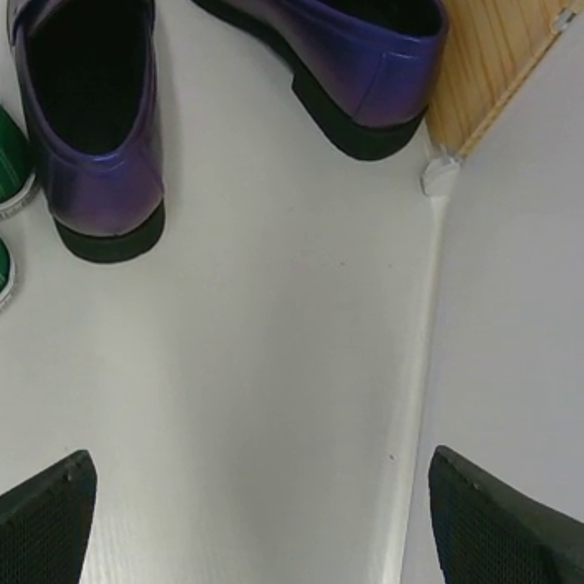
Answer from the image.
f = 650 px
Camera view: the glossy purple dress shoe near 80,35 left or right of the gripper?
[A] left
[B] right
[A] left
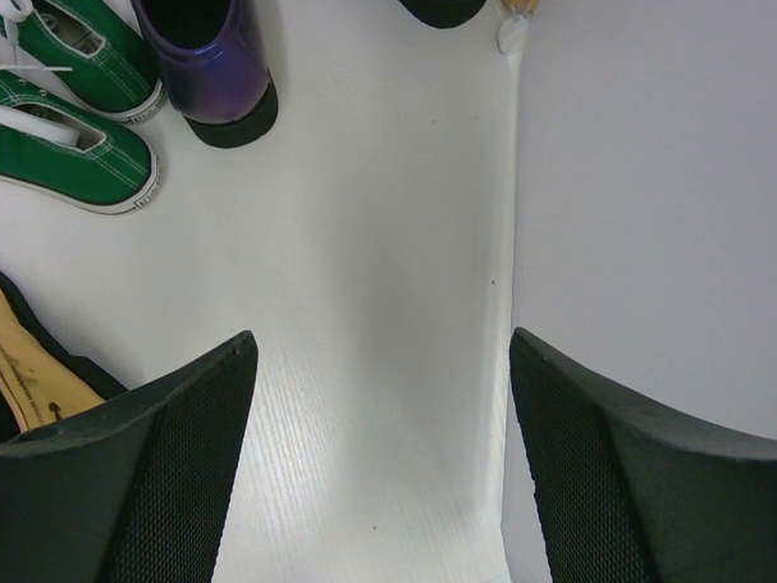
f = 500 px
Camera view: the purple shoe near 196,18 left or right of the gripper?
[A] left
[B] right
[A] left
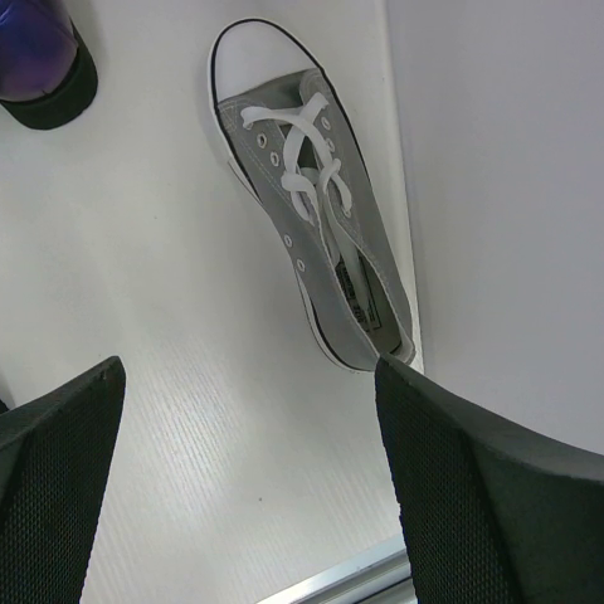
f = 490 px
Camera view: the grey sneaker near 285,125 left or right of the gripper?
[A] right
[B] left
[A] right
